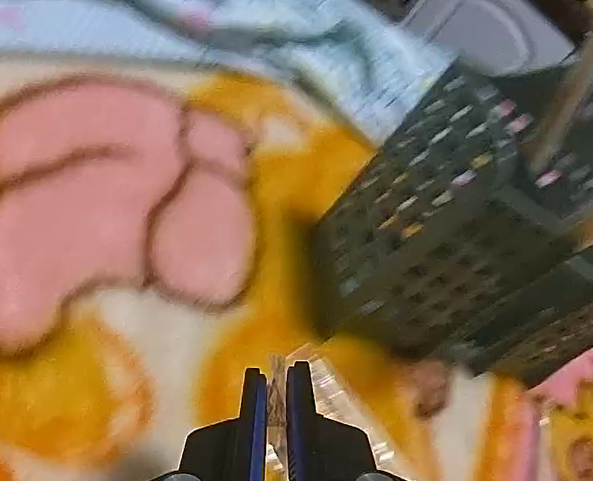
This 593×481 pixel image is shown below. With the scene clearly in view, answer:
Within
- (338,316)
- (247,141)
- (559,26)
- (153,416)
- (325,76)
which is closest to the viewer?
(153,416)

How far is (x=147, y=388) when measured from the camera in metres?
0.173

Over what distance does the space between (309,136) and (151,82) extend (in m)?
0.108

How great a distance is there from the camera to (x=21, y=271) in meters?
0.171

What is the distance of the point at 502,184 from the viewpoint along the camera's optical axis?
0.563 feet

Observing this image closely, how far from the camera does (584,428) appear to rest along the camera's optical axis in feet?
1.076

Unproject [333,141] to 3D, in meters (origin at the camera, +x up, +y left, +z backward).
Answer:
(0.066, -0.025, -0.348)

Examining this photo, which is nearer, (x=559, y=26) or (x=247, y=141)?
(x=247, y=141)

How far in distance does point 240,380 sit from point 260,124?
0.169m

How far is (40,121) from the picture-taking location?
217 millimetres

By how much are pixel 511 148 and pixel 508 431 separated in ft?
0.597

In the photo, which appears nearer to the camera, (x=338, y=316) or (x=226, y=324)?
(x=226, y=324)

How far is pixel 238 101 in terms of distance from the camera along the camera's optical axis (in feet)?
1.034

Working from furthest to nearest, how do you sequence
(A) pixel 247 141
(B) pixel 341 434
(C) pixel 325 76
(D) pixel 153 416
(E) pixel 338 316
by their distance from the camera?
1. (C) pixel 325 76
2. (A) pixel 247 141
3. (E) pixel 338 316
4. (D) pixel 153 416
5. (B) pixel 341 434

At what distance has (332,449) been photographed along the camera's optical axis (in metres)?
0.091

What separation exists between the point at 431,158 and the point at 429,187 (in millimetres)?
13

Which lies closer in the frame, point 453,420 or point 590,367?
point 453,420

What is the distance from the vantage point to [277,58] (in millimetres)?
357

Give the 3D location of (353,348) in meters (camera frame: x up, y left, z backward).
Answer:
(-0.050, -0.027, -0.243)

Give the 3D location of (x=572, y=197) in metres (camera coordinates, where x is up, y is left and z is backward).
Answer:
(0.025, -0.153, -0.262)

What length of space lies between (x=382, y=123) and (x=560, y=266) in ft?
0.649

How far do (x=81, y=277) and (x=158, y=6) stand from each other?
19.8 cm

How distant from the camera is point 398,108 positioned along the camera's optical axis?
38.6 centimetres
